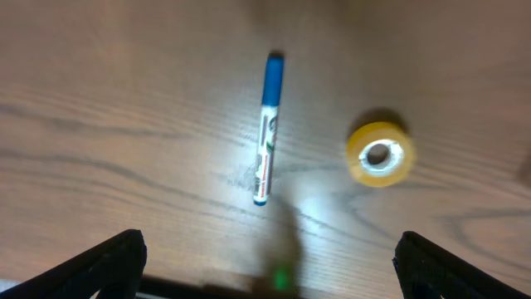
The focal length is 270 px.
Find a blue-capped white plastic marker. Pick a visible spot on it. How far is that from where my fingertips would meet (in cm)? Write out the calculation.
Where the fingertips would meet: pixel (264, 245), depth ≈ 9.5 cm
Blue-capped white plastic marker: pixel (275, 61), depth ≈ 22.1 cm
Ahead = object depth − fingertip depth = 22.1 − 9.5 = 12.6 cm
Right of the fingertips ≈ 0.8 cm
Down from the fingertips ≈ -10.6 cm
Straight-line distance = √(ahead² + right² + down²) = √(12.6² + 0.8² + (-10.6)²) = 16.5 cm
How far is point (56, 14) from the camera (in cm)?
22.8
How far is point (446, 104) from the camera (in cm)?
22.9
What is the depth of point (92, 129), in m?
0.266
